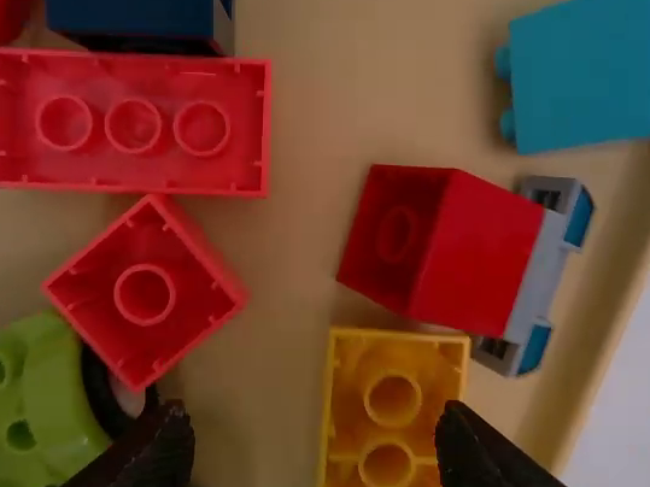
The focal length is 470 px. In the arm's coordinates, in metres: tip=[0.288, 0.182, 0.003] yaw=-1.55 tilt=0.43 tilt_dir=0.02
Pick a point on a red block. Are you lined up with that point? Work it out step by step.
Red block: pixel (89, 122)
Spot straight below the gripper: (312, 379)
Gap right in the image: about -0.050 m
Gap up in the image: about 0.065 m
Image right, in the arm's axes = (cos(yaw), sin(yaw)) = (cos(-1.55), sin(-1.55)) = (0.021, -1.000)
Image up, in the arm's axes = (-sin(yaw), cos(yaw)) = (1.000, 0.021)
Move = gap right * image right + gap up * image up = -0.050 * (0.021, -1.000) + 0.065 * (1.000, 0.021) = (0.064, 0.051) m
New position = tip + move = (0.288, 0.182) + (0.064, 0.051) = (0.352, 0.233) m
Length of the move = sqrt(0.064^2 + 0.051^2) = 0.082 m
Lined up (within 0.02 m)? 0.082 >= 0.02, so no
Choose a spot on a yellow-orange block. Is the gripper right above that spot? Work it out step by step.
Yellow-orange block: pixel (390, 383)
Spot straight below the gripper: (312, 379)
Gap right in the image: about 0.018 m
Gap up in the image: about 0.004 m
Image right, in the arm's axes = (cos(yaw), sin(yaw)) = (cos(-1.55), sin(-1.55)) = (0.021, -1.000)
Image up, in the arm's axes = (-sin(yaw), cos(yaw)) = (1.000, 0.021)
Move = gap right * image right + gap up * image up = 0.018 * (0.021, -1.000) + 0.004 * (1.000, 0.021) = (0.004, -0.018) m
New position = tip + move = (0.288, 0.182) + (0.004, -0.018) = (0.292, 0.164) m
Length of the move = sqrt(0.004^2 + (-0.018)^2) = 0.018 m
Lined up (within 0.02 m)? 0.018 < 0.02, so yes
